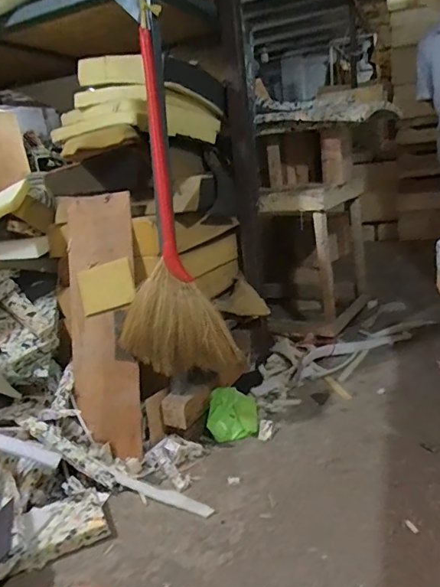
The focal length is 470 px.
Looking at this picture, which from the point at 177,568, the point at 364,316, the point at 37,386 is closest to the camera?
the point at 177,568

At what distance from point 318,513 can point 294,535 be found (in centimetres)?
9.4

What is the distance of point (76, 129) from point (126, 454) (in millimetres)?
1004

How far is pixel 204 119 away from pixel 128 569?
1234mm

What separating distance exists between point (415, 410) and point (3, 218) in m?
1.413

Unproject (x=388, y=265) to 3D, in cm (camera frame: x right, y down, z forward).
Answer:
(95.4, -15.8, 268.7)

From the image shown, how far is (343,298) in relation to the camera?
7.816ft

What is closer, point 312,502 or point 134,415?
point 312,502

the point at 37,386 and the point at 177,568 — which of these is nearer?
the point at 177,568

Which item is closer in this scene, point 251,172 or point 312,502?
point 312,502

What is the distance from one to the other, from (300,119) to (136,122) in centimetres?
64.3

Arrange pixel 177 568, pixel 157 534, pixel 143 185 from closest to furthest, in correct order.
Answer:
pixel 177 568
pixel 157 534
pixel 143 185

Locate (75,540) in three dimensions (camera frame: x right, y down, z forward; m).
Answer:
(-0.343, 0.584, 1.129)

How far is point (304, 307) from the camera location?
239.6 centimetres

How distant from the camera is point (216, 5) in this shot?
54.05 inches

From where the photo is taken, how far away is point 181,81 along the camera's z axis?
1.448 m

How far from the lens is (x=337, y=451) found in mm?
1377

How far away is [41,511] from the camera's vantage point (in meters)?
1.195

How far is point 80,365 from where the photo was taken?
4.869ft

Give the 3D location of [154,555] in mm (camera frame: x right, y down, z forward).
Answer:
(-151, 603, 1108)

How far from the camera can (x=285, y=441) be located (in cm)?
143.6

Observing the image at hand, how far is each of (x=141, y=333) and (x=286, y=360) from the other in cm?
68.6

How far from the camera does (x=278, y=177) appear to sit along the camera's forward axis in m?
1.872
